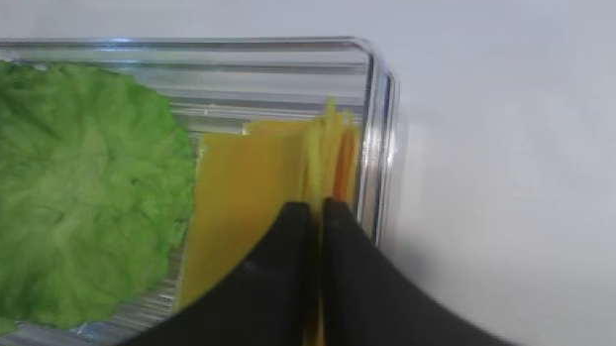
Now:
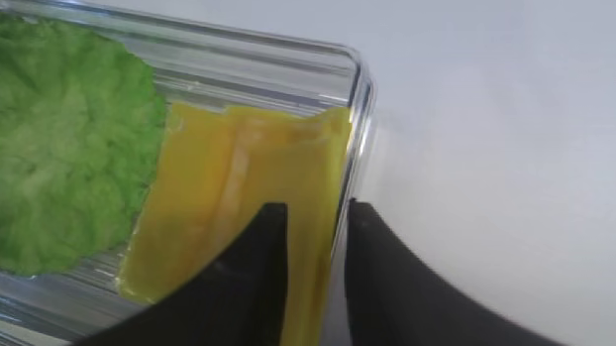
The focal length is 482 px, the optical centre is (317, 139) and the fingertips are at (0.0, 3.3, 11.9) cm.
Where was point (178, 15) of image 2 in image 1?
[184, 36]
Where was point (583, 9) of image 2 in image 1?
out of view
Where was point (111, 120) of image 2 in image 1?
[132, 157]
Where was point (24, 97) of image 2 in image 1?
[43, 146]
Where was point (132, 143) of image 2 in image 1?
[157, 178]
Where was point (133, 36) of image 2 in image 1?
[142, 66]
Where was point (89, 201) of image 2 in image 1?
[120, 243]
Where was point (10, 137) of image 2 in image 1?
[35, 187]
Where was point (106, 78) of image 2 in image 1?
[122, 115]
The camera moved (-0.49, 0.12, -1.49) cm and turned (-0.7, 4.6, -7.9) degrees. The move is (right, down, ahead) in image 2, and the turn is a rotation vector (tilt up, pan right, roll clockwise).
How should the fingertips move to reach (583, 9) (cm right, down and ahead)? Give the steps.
In image 1: out of view, so can't triangulate
Estimated depth ≈ 21.6 cm
Right of the camera = (x - centre x) * depth / focal length = (583 - 317) * 21.6 / 482 = 11.9 cm
Down from the camera = (y - centre y) * depth / focal length = (9 - 139) * 21.6 / 482 = -5.8 cm
Offset = (right, down, depth) - fingertips = (11.9, -5.8, 21.6) - (0.0, 3.3, 11.9) = (11.9, -9.1, 9.7) cm
Would closing now pinch that exact spot? no
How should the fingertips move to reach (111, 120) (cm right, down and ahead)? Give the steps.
In image 1: (132, 157)
Lens distortion: small
Corrected for the turn = (132, 157) rotated by (0.7, -4.6, 7.9) degrees = (86, 122)
Parallax in x = 86 - 111 = -25 px
Pixels from centre = 86 - 317 = -231 px
Depth = (focal length * move right - pixels from centre * move ahead) / parallax = (482 * (-0.49) - (-231) * (-1.49)) / (-25) = (-236.18 - 344.19) / (-25) = -580.37 / (-25) = 23.2 cm
Right of the camera = (x - centre x) * depth / focal length = (111 - 317) * 23.2 / 482 = -9.9 cm
Down from the camera = (y - centre y) * depth / focal length = (120 - 139) * 23.2 / 482 = -0.9 cm
Offset = (right, down, depth) - fingertips = (-9.9, -0.9, 23.2) - (0.0, 3.3, 11.9) = (-9.9, -4.2, 11.3) cm
Would closing now pinch that exact spot? no
